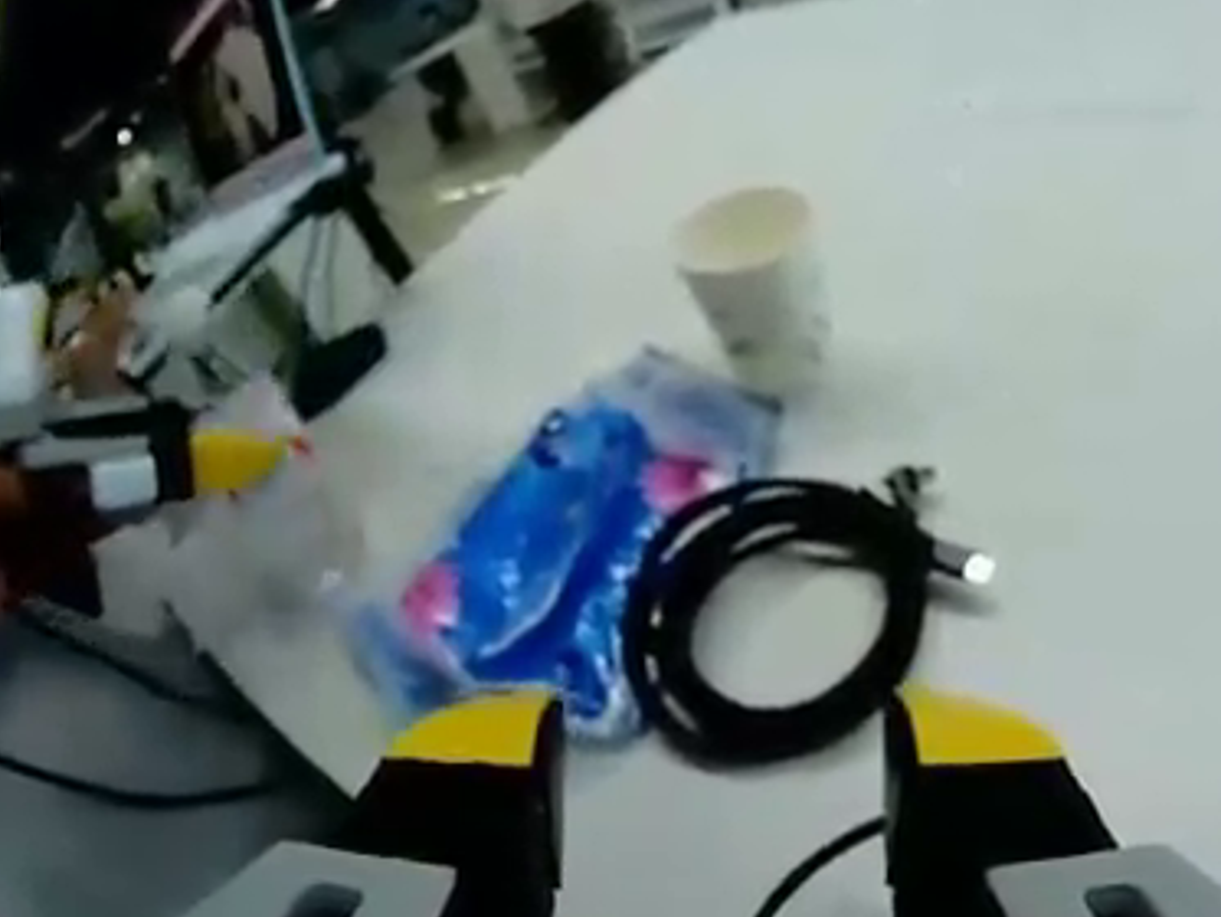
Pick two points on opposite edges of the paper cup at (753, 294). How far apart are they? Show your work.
Real size ≈ 5.2 cm
Edges: (697, 304), (820, 284)
Apparent size = sqrt((820 - 697)^2 + (304 - 284)^2) = 125 px
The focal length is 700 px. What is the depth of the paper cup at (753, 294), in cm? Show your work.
Distance = focal length * real size / apparent size = 700 * 5.2 / 125 = 29.1 cm
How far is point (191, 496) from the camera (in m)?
0.243
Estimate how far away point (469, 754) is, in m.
0.086
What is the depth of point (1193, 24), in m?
0.505
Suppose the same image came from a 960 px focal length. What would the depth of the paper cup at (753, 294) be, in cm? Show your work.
Distance = focal length * real size / apparent size = 960 * 5.2 / 125 = 39.9 cm
